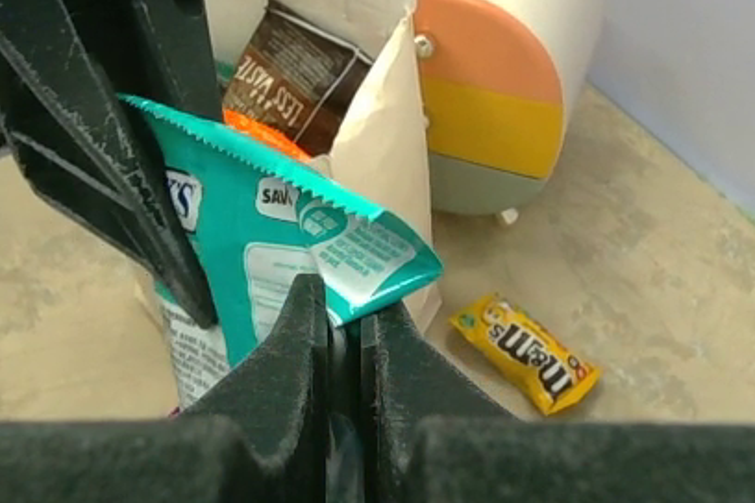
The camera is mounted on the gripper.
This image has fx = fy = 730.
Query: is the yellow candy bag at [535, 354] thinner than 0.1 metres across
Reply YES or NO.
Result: YES
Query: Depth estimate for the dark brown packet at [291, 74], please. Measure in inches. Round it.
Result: 22 inches
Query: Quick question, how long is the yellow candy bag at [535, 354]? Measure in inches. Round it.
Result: 4 inches
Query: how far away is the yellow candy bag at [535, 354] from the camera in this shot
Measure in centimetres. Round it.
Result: 58 centimetres
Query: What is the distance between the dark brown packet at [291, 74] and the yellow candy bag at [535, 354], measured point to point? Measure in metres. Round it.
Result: 0.29 metres
